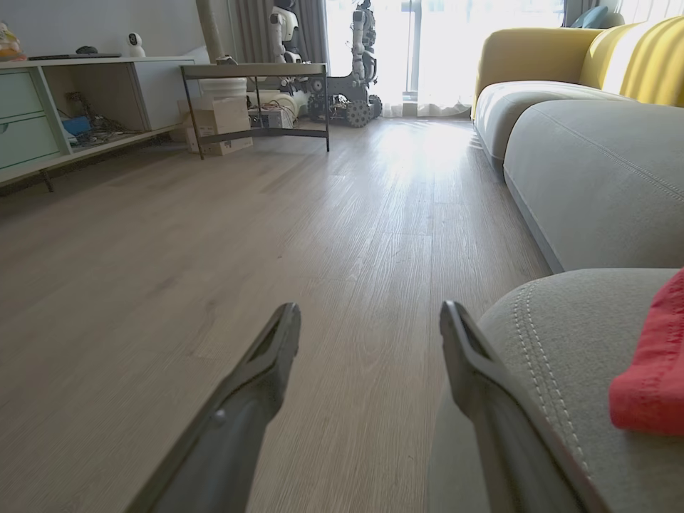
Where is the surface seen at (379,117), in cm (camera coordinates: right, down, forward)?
(36.6, -134.6, 340.7)

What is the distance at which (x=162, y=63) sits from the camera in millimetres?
1883

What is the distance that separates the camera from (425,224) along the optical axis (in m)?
1.172

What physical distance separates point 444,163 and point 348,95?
154.5 centimetres

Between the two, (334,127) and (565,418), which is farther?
(334,127)

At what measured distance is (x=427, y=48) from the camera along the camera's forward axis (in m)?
3.300

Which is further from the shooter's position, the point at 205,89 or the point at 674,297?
the point at 205,89

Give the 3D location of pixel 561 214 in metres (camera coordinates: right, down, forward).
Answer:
(0.466, -0.090, 0.718)

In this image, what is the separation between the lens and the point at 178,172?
186.4 cm

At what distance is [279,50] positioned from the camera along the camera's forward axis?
2883 mm

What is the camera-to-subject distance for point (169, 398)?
1.963 ft

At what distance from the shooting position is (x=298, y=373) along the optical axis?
62.6cm

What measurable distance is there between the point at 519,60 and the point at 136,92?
2.303 m

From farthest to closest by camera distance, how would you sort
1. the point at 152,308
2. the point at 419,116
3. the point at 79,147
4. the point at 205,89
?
the point at 419,116
the point at 205,89
the point at 79,147
the point at 152,308

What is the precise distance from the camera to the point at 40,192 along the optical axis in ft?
5.406

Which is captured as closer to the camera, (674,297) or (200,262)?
(674,297)

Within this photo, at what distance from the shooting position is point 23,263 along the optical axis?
1.061 meters

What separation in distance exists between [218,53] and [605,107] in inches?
100.15

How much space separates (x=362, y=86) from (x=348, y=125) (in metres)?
0.332

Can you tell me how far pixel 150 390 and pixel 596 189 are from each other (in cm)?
84.7

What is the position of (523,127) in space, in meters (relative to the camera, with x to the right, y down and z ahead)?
(0.615, -0.436, 1.151)

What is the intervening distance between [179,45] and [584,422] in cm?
313.5

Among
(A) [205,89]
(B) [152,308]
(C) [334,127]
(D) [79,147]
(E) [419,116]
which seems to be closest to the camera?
(B) [152,308]
